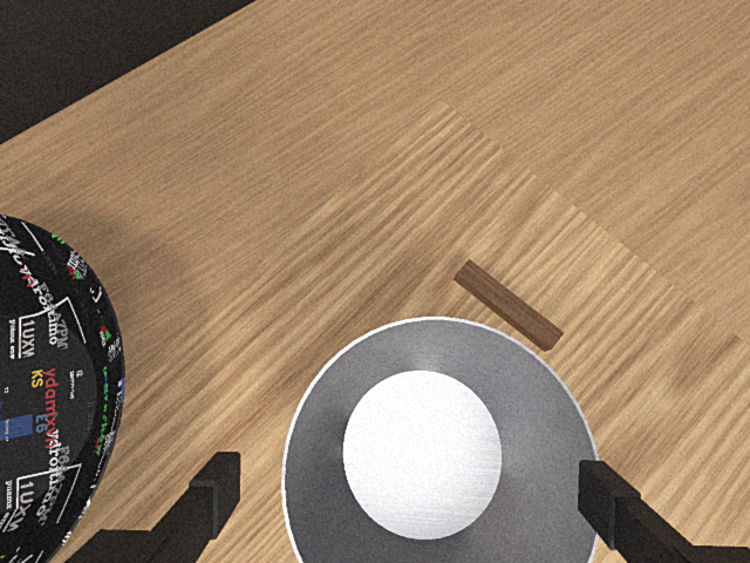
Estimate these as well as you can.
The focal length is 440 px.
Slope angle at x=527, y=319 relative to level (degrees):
1
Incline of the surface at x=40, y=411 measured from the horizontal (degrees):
0
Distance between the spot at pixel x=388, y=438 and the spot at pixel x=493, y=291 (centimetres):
10.5
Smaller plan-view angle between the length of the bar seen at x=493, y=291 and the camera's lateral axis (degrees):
41
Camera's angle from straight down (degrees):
16
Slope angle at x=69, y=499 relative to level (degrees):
47
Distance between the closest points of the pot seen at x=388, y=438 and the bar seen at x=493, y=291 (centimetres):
4.0
